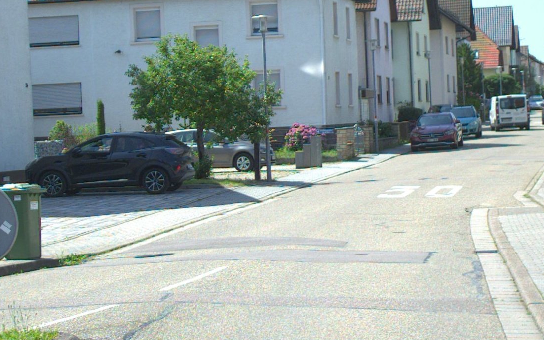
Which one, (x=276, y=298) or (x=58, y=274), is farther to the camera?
(x=58, y=274)

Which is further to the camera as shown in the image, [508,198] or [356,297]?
[508,198]

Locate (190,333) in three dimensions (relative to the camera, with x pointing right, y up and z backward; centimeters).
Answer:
(-69, -137, -1437)

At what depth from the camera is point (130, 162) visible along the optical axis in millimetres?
41226

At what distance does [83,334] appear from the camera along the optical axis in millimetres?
14221

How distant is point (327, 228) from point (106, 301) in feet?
36.5

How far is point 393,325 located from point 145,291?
437cm

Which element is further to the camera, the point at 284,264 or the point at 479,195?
the point at 479,195

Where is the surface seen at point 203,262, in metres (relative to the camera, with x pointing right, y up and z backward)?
(-0.91, -1.22, -22.59)

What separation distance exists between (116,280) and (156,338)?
673cm

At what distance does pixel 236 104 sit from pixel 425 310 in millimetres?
28776

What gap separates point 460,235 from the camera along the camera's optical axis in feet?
87.3

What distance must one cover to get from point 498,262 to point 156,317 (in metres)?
7.68

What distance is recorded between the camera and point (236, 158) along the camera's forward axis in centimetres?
5392

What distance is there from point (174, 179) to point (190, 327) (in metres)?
26.3

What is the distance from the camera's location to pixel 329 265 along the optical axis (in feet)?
69.4

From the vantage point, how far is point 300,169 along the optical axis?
51.9 m

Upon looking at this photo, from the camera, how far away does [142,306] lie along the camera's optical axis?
1671 centimetres

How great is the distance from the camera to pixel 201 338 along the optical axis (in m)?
14.0

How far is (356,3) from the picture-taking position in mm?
72369

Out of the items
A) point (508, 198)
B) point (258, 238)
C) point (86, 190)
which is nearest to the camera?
point (258, 238)

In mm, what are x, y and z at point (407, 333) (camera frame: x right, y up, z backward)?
(1148, -1378, -14491)

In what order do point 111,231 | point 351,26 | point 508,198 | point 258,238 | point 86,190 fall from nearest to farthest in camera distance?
point 258,238 < point 111,231 < point 508,198 < point 86,190 < point 351,26
